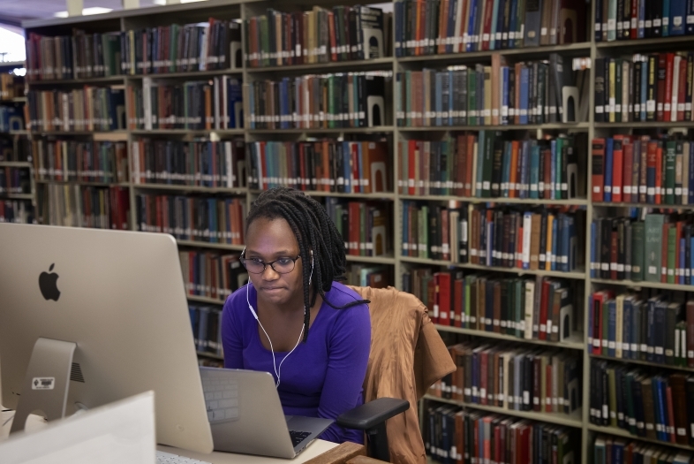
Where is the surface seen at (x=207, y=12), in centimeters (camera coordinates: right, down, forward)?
(-79, -125, 407)

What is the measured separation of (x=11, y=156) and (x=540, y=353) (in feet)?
17.0

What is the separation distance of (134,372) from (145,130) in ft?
10.7

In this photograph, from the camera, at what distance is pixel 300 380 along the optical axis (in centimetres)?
182

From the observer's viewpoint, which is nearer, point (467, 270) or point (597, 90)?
point (597, 90)

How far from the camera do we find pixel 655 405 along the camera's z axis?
2904 millimetres

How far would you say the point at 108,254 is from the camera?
1211mm

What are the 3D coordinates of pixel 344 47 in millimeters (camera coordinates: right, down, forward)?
(-11, -899, 3473)

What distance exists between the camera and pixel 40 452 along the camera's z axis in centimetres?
64

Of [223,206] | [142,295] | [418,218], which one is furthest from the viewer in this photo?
[223,206]

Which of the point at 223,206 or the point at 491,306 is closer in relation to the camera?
the point at 491,306

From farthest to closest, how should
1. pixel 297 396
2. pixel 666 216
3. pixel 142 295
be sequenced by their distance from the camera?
pixel 666 216 → pixel 297 396 → pixel 142 295

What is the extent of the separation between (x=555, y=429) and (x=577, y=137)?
1300 millimetres

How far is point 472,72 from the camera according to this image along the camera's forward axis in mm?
3162

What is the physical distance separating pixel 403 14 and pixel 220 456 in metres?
2.42

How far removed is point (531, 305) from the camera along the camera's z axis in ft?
10.3

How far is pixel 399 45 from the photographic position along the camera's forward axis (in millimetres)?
3324

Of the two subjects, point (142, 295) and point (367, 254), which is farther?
point (367, 254)

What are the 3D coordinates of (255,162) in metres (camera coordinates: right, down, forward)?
(-0.49, -0.38, 3.84)

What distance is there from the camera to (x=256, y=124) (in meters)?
3.84

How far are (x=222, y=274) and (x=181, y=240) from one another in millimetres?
358

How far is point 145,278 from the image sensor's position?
1.18 metres

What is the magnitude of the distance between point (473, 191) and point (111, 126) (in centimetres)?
241
